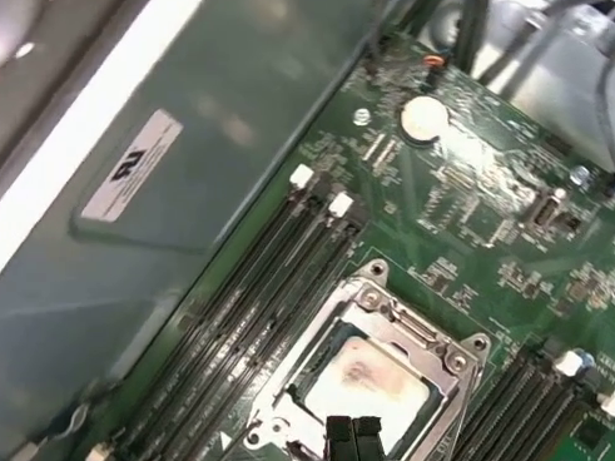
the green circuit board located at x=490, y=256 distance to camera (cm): 21.9
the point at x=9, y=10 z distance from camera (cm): 24.2
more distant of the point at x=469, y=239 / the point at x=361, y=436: point at x=469, y=239
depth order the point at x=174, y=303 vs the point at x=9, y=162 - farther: point at x=174, y=303
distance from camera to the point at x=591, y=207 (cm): 21.7
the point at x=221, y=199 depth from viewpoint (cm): 19.3
